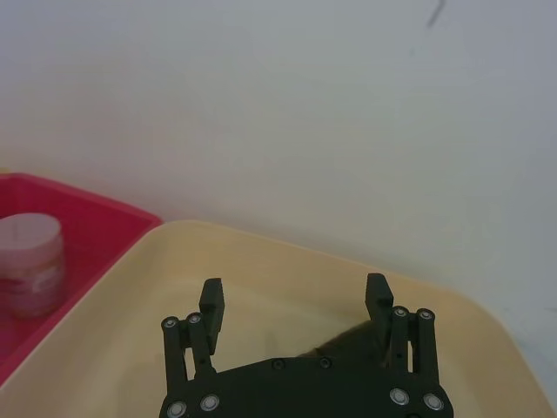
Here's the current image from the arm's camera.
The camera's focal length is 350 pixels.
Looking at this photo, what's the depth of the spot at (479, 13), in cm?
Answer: The camera is 31.5 centimeters from the spot at (479, 13).
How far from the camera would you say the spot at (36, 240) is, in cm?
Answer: The spot at (36, 240) sits about 27.5 centimeters away.
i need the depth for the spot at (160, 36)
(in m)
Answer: Close to 0.357 meters.
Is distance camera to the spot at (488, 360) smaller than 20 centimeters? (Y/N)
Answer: N
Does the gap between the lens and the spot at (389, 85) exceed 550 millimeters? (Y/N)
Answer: N
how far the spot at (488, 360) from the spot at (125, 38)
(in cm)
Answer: Around 49.4 centimeters.
